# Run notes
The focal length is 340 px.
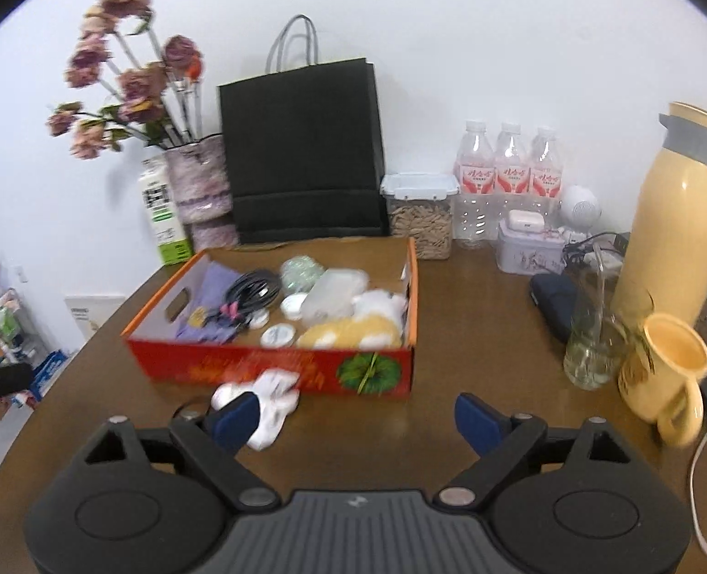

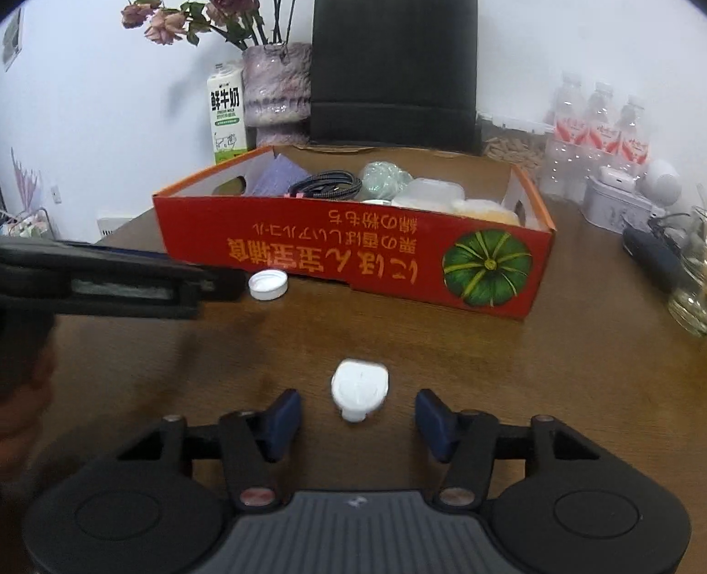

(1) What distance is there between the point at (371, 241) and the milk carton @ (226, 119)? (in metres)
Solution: approximately 0.505 m
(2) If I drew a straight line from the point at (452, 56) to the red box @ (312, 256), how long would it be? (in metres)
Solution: approximately 0.362 m
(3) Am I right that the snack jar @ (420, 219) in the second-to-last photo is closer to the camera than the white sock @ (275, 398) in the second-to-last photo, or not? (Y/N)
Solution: N
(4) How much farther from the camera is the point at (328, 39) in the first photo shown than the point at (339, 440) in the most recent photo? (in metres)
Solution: 0.319 m
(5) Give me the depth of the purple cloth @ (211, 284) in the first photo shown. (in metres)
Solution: approximately 0.471 m
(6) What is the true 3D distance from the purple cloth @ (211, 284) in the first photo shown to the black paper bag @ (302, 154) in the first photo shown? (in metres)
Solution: approximately 0.237 m
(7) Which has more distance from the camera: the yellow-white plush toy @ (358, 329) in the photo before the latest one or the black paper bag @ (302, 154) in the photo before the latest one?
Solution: the black paper bag
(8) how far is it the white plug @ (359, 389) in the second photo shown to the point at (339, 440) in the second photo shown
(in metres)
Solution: approximately 0.028 m
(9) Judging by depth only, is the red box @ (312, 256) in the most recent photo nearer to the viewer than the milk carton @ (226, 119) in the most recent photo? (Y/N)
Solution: Y
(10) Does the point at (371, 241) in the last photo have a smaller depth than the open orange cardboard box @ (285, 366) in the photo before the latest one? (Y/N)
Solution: Y
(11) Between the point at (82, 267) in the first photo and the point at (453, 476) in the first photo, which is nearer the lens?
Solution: the point at (453, 476) in the first photo
